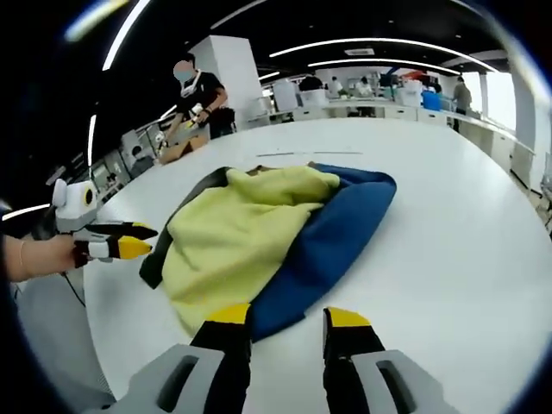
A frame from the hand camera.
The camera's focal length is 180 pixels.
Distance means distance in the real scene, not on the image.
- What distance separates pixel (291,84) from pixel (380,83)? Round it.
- About 421cm.
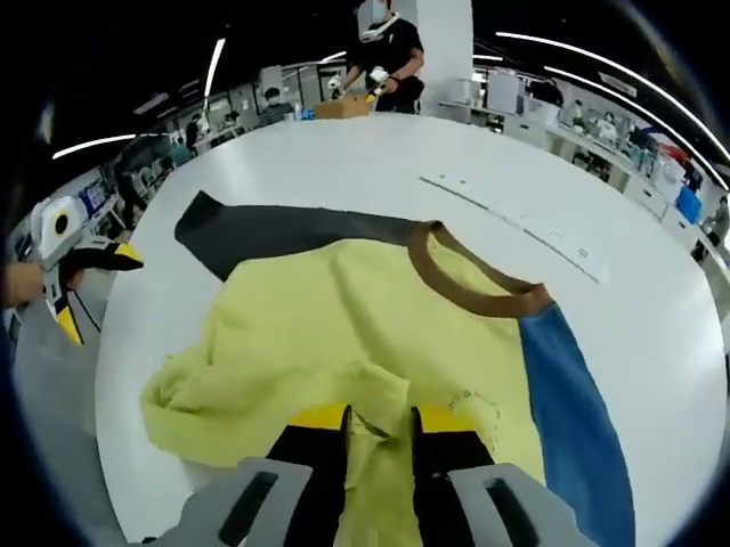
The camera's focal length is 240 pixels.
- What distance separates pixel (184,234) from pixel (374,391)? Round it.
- About 39cm.
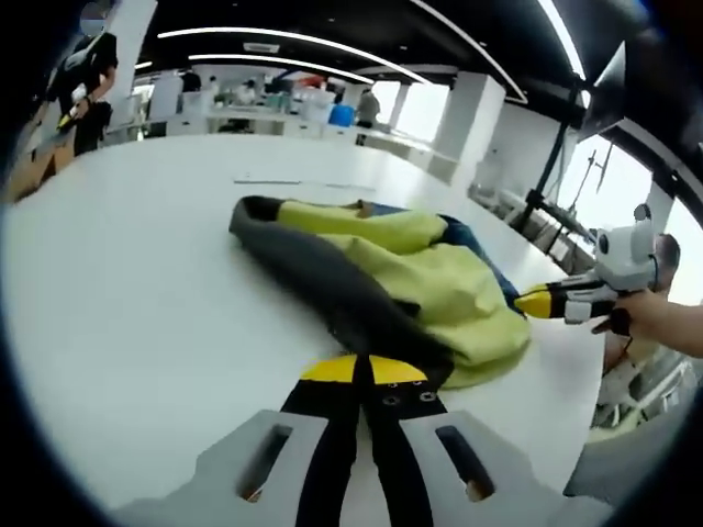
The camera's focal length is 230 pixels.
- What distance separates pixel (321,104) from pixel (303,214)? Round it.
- About 236cm.
